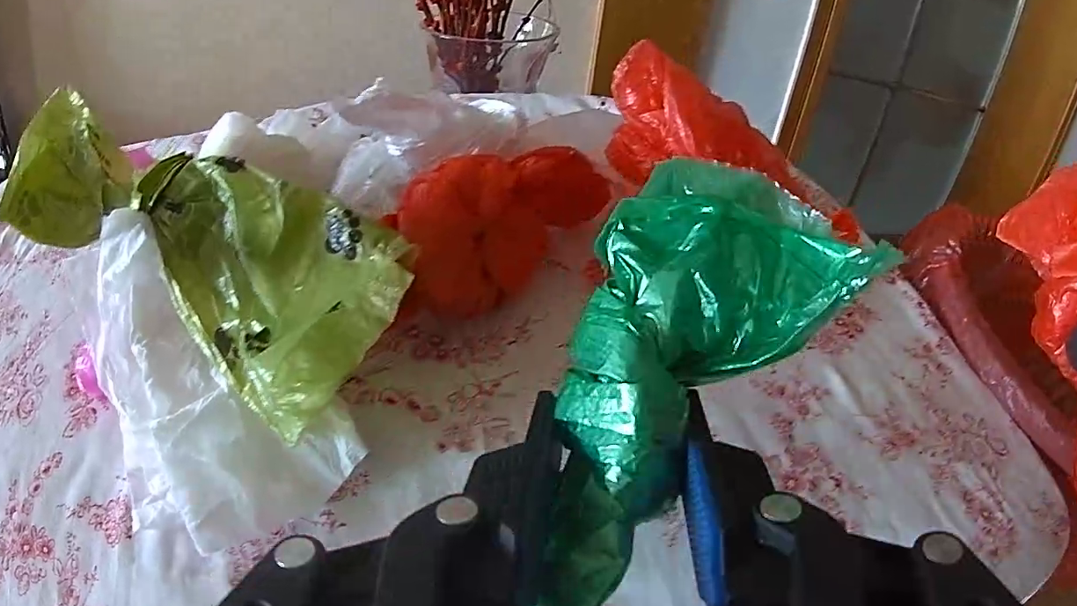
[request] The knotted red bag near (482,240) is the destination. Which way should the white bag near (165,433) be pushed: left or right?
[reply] right
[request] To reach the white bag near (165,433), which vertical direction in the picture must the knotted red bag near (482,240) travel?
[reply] down
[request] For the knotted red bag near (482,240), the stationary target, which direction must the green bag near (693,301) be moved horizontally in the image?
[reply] left
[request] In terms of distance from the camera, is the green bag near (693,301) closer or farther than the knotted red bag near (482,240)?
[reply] closer
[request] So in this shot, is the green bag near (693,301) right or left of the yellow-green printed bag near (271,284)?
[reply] right
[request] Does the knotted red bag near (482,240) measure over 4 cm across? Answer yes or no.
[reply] yes
